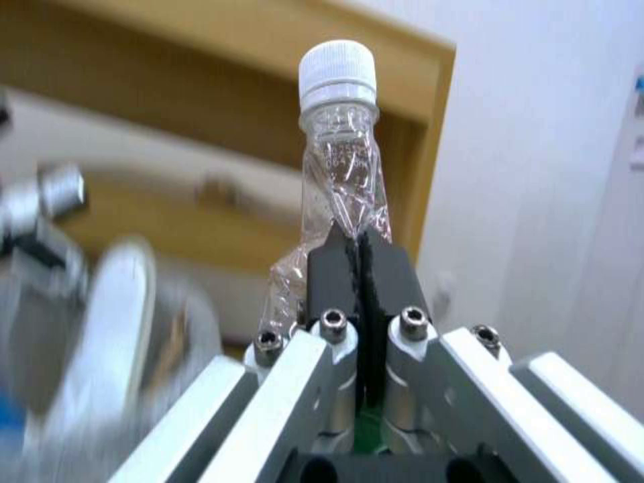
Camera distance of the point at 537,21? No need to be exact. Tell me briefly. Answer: Maybe 5 ft.
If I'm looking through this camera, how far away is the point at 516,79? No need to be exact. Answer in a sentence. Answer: I'd say 5 ft.
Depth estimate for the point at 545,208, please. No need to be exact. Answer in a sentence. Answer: It's 5 ft away.
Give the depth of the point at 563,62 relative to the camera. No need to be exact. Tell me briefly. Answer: 5 ft from the camera.
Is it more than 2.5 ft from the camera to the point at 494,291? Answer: Yes
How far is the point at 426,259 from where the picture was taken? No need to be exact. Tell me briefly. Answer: Looks like 5 ft.
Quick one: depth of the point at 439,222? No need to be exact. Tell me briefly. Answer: Roughly 5 ft from the viewpoint.
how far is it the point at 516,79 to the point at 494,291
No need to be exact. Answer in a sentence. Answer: It comes to 2 ft.
